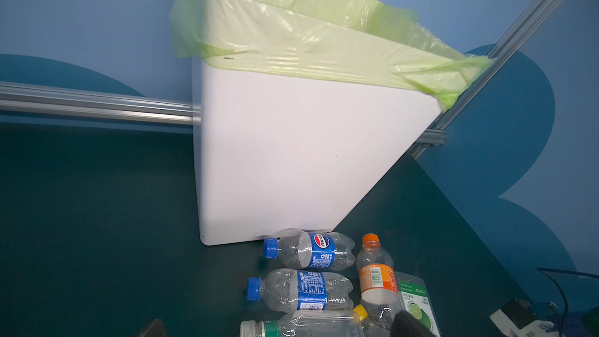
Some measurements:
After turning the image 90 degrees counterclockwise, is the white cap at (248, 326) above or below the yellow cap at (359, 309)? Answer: below
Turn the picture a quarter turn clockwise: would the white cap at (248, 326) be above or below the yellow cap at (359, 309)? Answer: above
